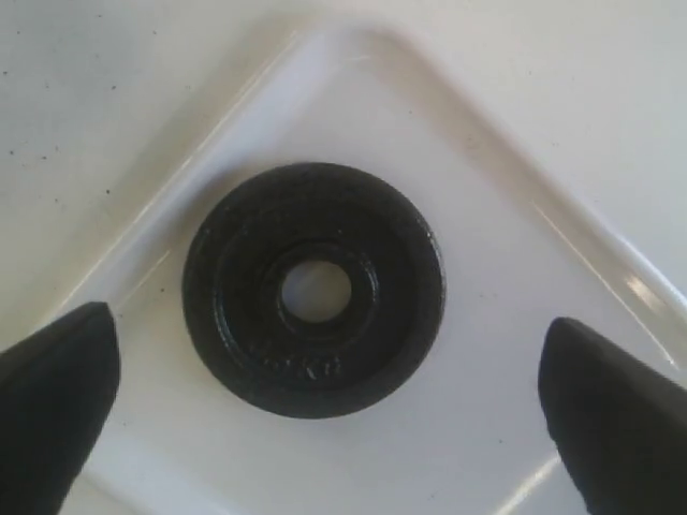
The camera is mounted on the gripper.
Question: Give me the width of the black plate at (312, 289), please.
Answer: 8.4 centimeters

Question: Straight-line distance, the black plate at (312, 289) to the tray at (483, 204)?
Answer: 6.7 centimeters

Question: What's the distance from my viewpoint to the tray at (483, 204)?
Answer: 18.6 centimeters

